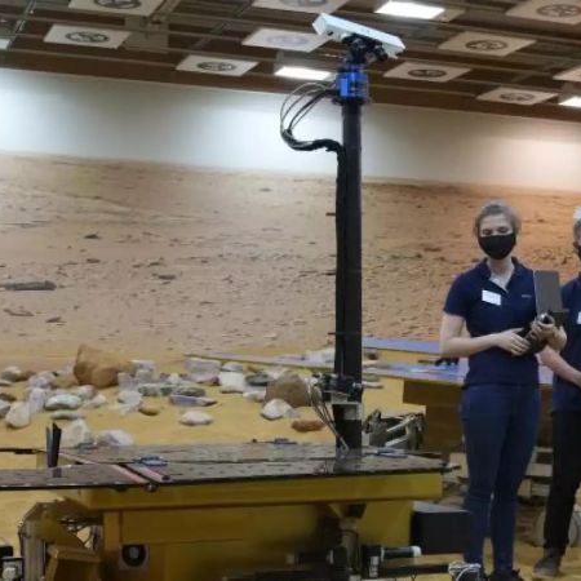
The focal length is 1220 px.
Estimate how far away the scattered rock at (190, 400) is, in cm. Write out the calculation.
Opposite edges: (169, 400), (216, 400)
Physical span ≈ 36.0 cm
Apparent span = 216 − 169 = 47 px
Depth = focal length × physical span ÷ apparent span = 1220 × 36.0 ÷ 47 = 934.5 cm
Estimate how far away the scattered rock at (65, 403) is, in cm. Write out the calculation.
Opposite edges: (45, 402), (83, 401)
Physical span ≈ 27.7 cm
Apparent span = √((83 − 45)² + (402 − 401)²) = 38 px
Depth = focal length × physical span ÷ apparent span = 1220 × 27.7 ÷ 38 = 889.3 cm
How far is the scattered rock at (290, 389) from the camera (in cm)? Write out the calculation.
Opposite edges: (265, 394), (310, 394)
Physical span ≈ 34.7 cm
Apparent span = 310 − 265 = 45 px
Depth = focal length × physical span ÷ apparent span = 1220 × 34.7 ÷ 45 = 940.8 cm
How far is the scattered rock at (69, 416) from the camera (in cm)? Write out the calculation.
Opposite edges: (49, 417), (84, 414)
Physical span ≈ 24.5 cm
Apparent span = √((84 − 49)² + (417 − 414)²) = 35 px
Depth = focal length × physical span ÷ apparent span = 1220 × 24.5 ÷ 35 = 854.0 cm
